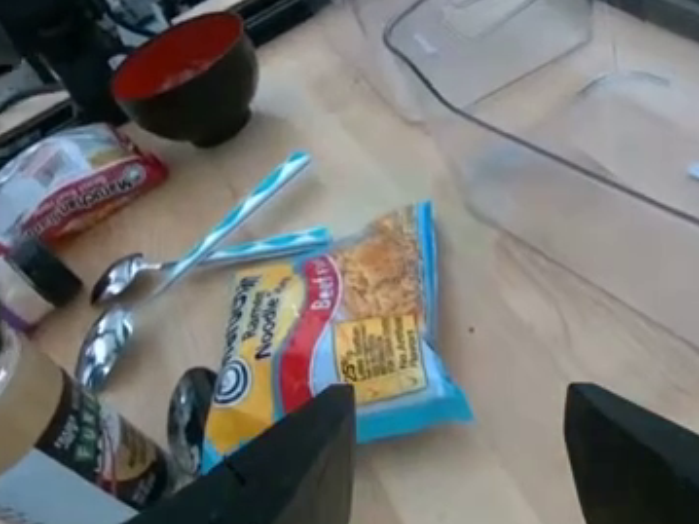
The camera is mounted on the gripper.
Would the gripper have to move left or right to meet the blue-and-yellow noodle pack @ column 337, row 336?
Answer: left
In the direction the fingers point, how far is the blue-and-yellow noodle pack @ column 337, row 336 ahead of the jaws?
Answer: approximately 0.152 metres
